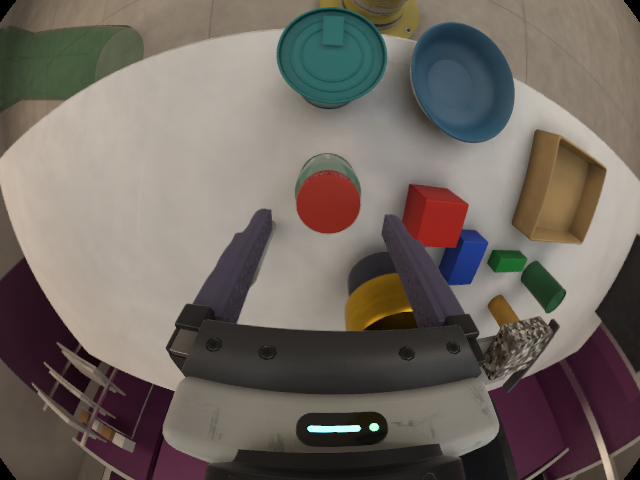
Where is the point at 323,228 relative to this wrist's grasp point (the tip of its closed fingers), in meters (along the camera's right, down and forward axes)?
(-0.002, 0.003, 0.048)

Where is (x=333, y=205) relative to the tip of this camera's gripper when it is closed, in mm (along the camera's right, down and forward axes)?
(6, -17, 37)

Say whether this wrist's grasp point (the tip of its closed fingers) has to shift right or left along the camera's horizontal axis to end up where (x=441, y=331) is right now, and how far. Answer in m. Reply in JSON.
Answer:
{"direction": "right", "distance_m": 0.031}

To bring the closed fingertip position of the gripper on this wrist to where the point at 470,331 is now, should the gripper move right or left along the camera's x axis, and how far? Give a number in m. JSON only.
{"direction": "right", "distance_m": 0.050}

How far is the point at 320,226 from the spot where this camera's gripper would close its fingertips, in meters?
0.05

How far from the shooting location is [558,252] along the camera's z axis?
334 mm

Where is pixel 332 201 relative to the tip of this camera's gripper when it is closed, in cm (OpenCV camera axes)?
(0.5, -2.1, 3.5)

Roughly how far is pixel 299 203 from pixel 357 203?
0.168 feet

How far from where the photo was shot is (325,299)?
38.4 cm

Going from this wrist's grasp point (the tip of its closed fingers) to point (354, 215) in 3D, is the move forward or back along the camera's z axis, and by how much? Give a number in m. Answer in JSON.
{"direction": "forward", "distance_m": 0.041}

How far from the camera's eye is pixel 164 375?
24.72 inches

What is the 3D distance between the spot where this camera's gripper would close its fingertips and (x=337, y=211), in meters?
0.04

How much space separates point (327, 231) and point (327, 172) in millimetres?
55

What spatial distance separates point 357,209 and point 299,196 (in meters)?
0.05

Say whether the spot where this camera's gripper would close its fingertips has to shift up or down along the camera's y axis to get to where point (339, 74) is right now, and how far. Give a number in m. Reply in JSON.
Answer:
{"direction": "up", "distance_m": 0.097}

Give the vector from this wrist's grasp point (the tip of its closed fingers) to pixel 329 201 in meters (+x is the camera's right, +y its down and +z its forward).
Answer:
(0.003, -0.021, 0.035)

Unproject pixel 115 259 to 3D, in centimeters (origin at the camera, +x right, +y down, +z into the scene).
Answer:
(-43.1, 4.1, 35.8)

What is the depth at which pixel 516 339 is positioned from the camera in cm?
13.8

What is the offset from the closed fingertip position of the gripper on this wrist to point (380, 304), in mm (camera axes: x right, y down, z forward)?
(56, 79, 59)

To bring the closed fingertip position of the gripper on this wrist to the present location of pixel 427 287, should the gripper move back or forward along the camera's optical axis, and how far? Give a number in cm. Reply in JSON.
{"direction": "back", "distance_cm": 7.3}
